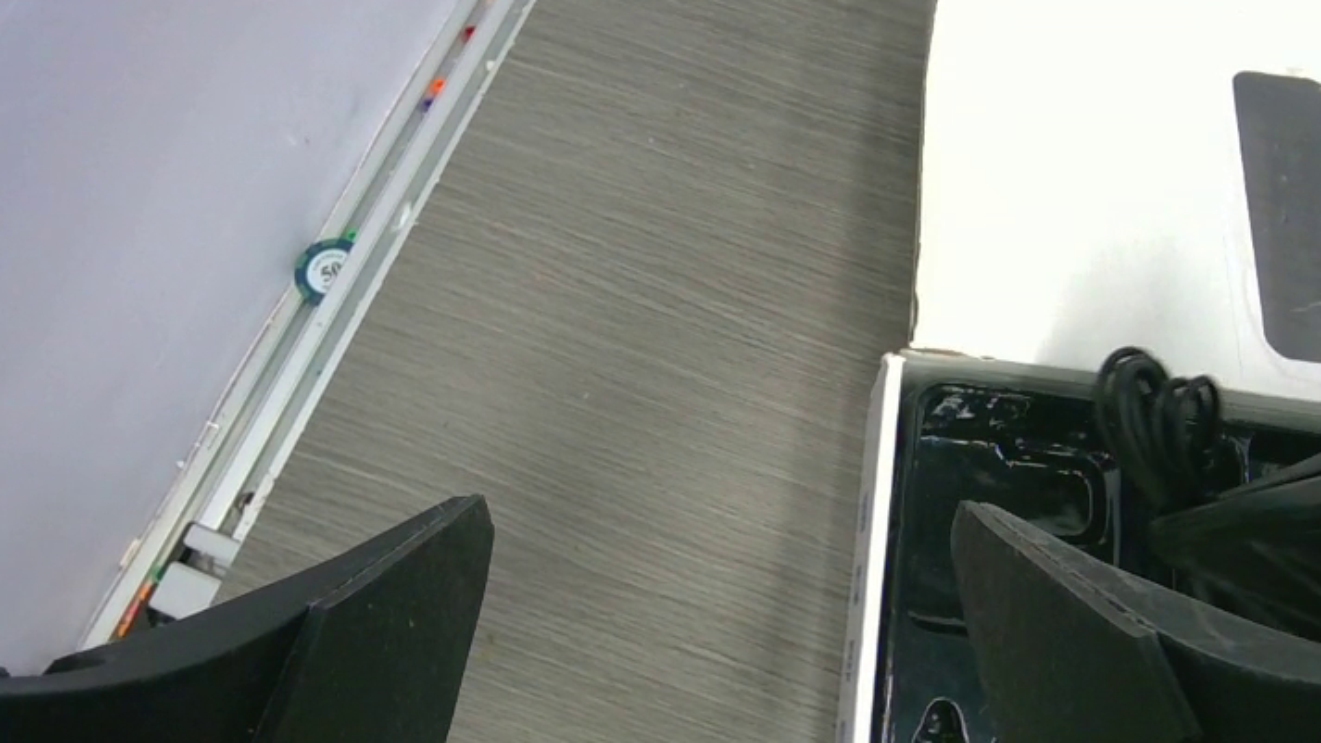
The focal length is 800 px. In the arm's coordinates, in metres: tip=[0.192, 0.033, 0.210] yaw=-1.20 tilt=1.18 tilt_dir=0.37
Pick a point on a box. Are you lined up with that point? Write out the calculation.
Box: at (1221, 151)
Spot straight below the gripper: (716, 608)
Error right in the image ≈ 0.220 m
Error up in the image ≈ 0.191 m
Image right, in the arm's axes = (cos(yaw), sin(yaw)) = (cos(-1.20), sin(-1.20)) = (0.362, -0.932)
Image up, in the arm's axes = (-sin(yaw), cos(yaw)) = (0.932, 0.362)
Move = error right × image right + error up × image up = 0.220 × (0.362, -0.932) + 0.191 × (0.932, 0.362) = (0.258, -0.136) m
Goal = tip + move = (0.192, 0.033) + (0.258, -0.136) = (0.450, -0.103) m
Distance to move = √(0.258² + (-0.136)²) = 0.292 m
Lined up (within 0.02 m)? 0.292 ≥ 0.02, so no
